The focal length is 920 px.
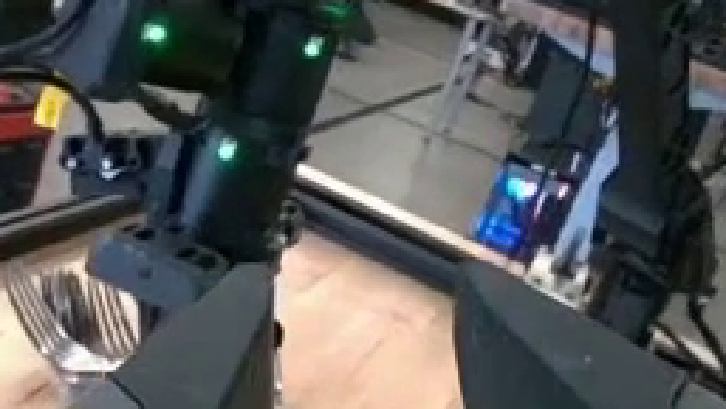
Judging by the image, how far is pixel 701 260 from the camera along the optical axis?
73.1cm

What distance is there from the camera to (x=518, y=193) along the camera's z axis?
279.2 centimetres

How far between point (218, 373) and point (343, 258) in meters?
0.734

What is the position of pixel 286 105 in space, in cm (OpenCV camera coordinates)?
(-3.7, -4.7, 43.1)

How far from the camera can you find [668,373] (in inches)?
3.14

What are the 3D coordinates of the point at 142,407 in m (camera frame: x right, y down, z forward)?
(-0.017, 0.015, 0.069)

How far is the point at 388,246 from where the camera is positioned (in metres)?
0.831

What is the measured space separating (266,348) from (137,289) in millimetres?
317

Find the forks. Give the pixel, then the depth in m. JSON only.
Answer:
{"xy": [49, 328], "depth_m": 0.517}

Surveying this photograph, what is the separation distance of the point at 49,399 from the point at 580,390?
43.7cm

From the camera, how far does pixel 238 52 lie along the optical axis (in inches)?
16.47

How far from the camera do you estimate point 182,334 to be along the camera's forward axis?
8.3 cm

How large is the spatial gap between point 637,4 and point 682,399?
21.86 inches

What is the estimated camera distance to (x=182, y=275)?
0.385 meters

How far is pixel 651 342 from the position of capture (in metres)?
0.765
